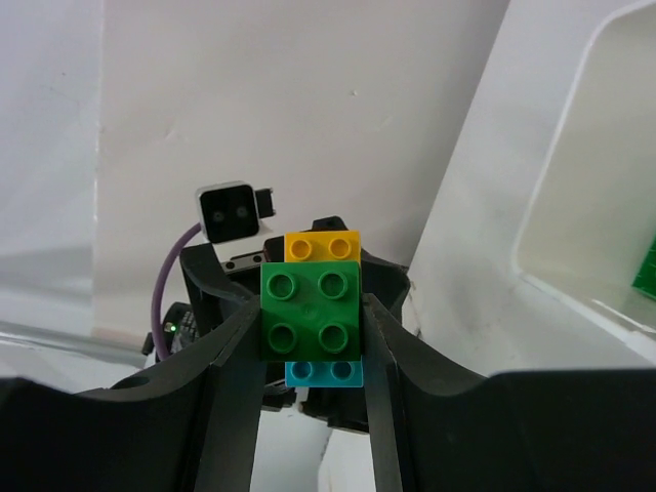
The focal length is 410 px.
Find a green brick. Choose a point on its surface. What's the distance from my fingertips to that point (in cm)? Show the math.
Where the fingertips would meet: pixel (315, 301), depth ≈ 14.9 cm
Green brick: pixel (311, 297), depth ≈ 13.3 cm
Forward = object depth - fingertip depth = 13.3 - 14.9 = -1.6 cm
Right of the fingertips ≈ -0.1 cm
Down from the fingertips ≈ -0.3 cm
Straight-line distance = sqrt(forward^2 + right^2 + down^2) = sqrt((-1.6)^2 + (-0.1)^2 + (-0.3)^2) = 1.6 cm
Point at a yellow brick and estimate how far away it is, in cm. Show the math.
Position in the image: (326, 245)
Opposite edges: (285, 247), (360, 247)
Size in pixels = 360 - 285 = 75 px
True size ≈ 2.9 cm
Depth = focal length * true size / size in pixels = 410 * 2.9 / 75 = 15.9 cm
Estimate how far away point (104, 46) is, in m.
0.598
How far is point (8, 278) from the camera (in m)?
0.826
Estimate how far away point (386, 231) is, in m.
0.749
